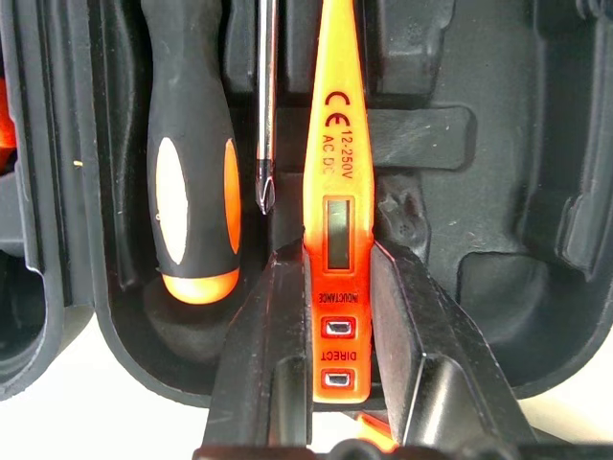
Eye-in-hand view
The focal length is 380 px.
From the camera, how far is the orange screwdriver at column 331, row 192 in millimeters? A rough figure will do. Tell me briefly. Approximately 88 millimetres.
How far off is the orange screwdriver at column 331, row 192 from point column 232, row 191 in millimeters? A rough figure will do. Answer in a sentence. My estimate is 28 millimetres.
In this picture, how far from the camera is point column 513, row 198 in millimeters? A rough figure will do. Tell me briefly. Approximately 115 millimetres.
Can you estimate how far point column 563, row 342 is from point column 170, row 331 in millimeters? A rough figure will do. Tell me briefly. Best guess: 112 millimetres.
What's the z-distance of point column 539, row 161 from the camera in millimeters? A rough figure will do. Tell me briefly. Somewhere near 111 millimetres.
